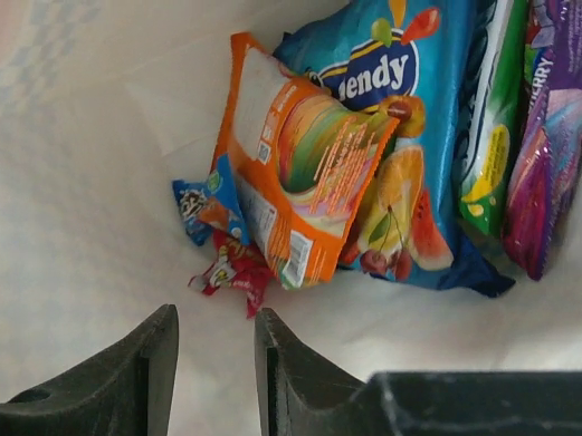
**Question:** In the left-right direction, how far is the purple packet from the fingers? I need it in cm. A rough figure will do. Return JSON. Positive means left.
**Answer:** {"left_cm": -13}

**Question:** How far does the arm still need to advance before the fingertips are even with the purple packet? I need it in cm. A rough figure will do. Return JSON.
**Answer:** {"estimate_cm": 6}

